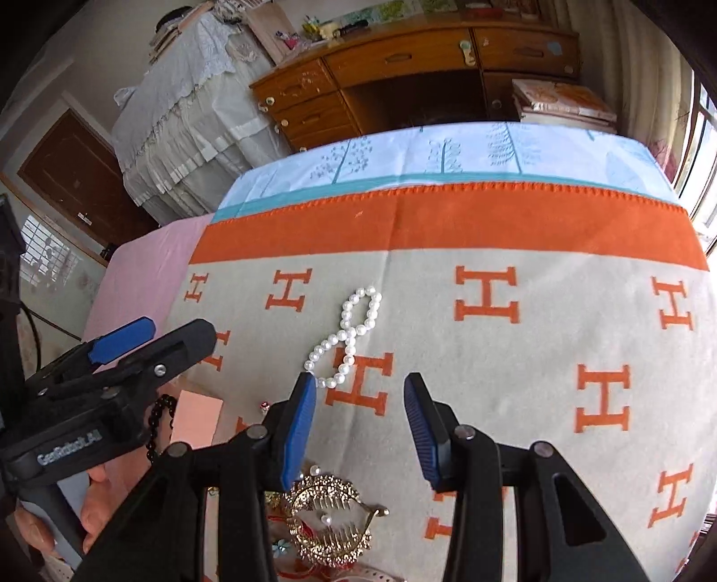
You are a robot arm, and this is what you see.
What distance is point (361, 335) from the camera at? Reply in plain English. It's roughly 7.9 inches from the lens.
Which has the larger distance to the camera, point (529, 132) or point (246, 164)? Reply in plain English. The farther one is point (246, 164).
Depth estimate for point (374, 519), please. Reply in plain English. About 5.6 inches.
